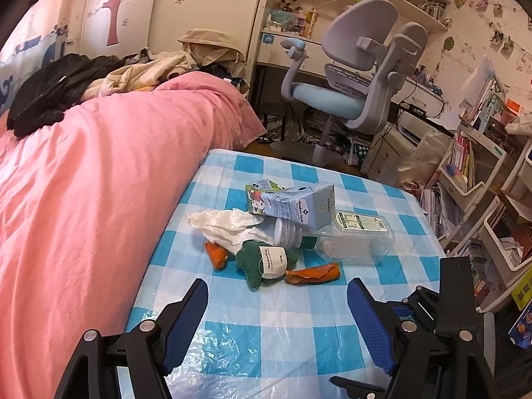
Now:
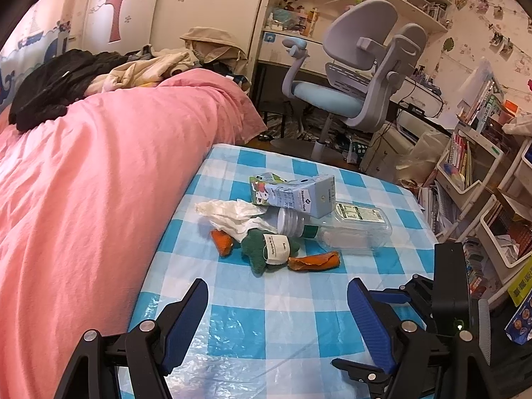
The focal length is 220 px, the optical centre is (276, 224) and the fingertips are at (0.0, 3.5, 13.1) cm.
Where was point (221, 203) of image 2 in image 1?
[216, 213]
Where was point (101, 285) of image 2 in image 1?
[93, 301]
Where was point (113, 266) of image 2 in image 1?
[105, 281]
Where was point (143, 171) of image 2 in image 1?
[136, 180]
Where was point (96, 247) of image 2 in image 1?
[87, 262]
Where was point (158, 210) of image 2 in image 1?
[150, 221]
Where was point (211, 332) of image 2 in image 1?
[205, 350]
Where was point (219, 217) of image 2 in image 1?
[213, 228]
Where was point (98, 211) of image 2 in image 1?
[89, 223]
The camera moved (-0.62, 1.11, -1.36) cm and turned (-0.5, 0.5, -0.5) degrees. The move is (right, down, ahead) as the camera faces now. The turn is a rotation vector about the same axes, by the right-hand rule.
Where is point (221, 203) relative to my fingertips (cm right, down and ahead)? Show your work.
Match in image 1: (216, 213)
Lens distortion: small
Corrected for the turn = (216, 213) rotated by (0.5, -0.5, 0.5) degrees = (214, 211)
Shift in y = 211 - 203 = 8 px, too small to triangulate
Depth by eye ≈ 29.3 cm
Right of the camera ≈ -7.5 cm
Down from the camera ≈ -2.9 cm
From the fingertips = (right, down, depth) - fingertips = (-7.5, -2.9, 29.3) - (0.0, 3.5, 13.1) = (-7.5, -6.4, 16.2) cm
Between the fingers? no
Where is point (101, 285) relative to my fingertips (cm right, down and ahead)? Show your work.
Match in image 1: (93, 301)
Lens distortion: too large to triangulate
Depth by eye ≈ 15.2 cm
Right of the camera ≈ -16.5 cm
Down from the camera ≈ 5.8 cm
From the fingertips = (right, down, depth) - fingertips = (-16.5, 5.8, 15.2) - (0.0, 3.5, 13.1) = (-16.5, 2.3, 2.1) cm
Between the fingers? no
